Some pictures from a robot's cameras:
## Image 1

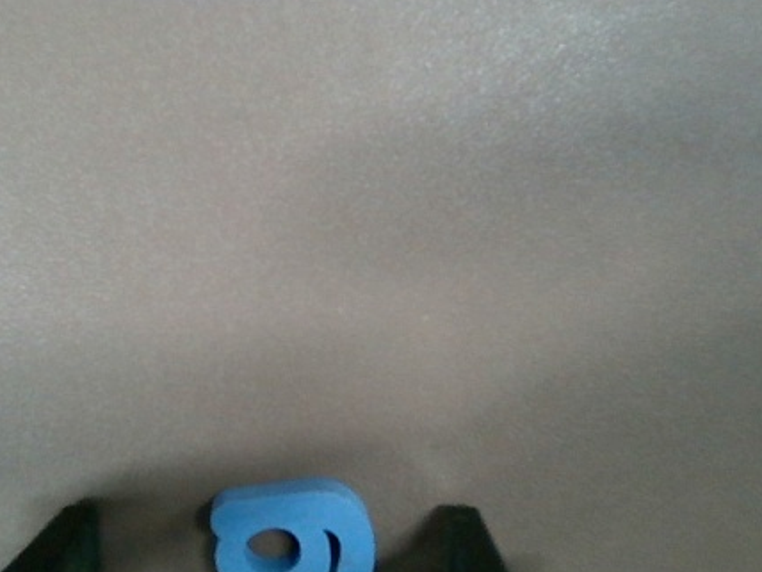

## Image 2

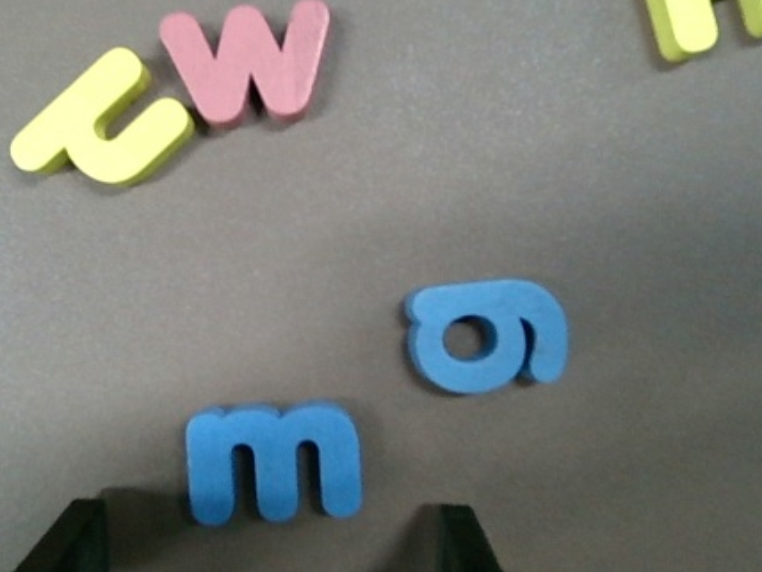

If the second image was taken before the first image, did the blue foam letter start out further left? no
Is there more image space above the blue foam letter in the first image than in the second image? yes
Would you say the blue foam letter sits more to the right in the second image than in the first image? yes
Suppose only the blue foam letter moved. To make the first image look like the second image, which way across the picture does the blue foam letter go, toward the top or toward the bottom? toward the top
